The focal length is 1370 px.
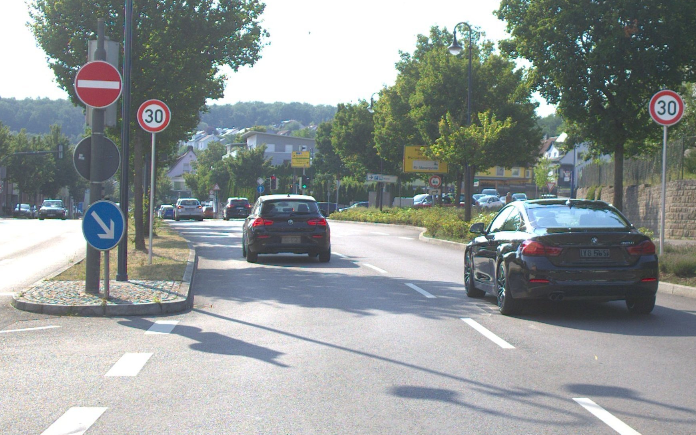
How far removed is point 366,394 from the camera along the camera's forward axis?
10.2 meters

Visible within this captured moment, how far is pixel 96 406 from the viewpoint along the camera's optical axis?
957 centimetres

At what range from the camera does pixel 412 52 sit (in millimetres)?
62035

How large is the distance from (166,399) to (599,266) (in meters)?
6.87

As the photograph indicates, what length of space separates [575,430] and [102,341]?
239 inches

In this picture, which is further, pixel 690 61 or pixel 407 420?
pixel 690 61

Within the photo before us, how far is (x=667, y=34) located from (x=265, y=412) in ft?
57.9

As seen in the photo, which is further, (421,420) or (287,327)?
(287,327)

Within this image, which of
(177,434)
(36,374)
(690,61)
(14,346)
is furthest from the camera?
(690,61)

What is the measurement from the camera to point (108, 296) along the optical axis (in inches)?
670

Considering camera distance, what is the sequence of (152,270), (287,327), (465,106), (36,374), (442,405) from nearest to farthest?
(442,405)
(36,374)
(287,327)
(152,270)
(465,106)

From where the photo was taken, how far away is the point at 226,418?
29.9ft

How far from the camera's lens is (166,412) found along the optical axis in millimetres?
9309

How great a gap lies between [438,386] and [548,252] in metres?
5.13

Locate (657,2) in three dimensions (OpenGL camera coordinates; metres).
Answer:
(5.49, 3.79, -24.25)

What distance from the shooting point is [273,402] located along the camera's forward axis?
9.85 m

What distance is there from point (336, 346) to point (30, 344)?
2.91m

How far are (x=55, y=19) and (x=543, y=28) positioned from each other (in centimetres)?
1068

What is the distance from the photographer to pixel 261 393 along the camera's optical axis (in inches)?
404

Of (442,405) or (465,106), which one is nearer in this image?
(442,405)

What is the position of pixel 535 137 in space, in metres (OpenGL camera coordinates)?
(7.19, 3.05, -52.58)

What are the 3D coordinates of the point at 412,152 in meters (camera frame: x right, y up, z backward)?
(3.35, 3.37, -71.21)

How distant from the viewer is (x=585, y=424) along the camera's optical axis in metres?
8.86
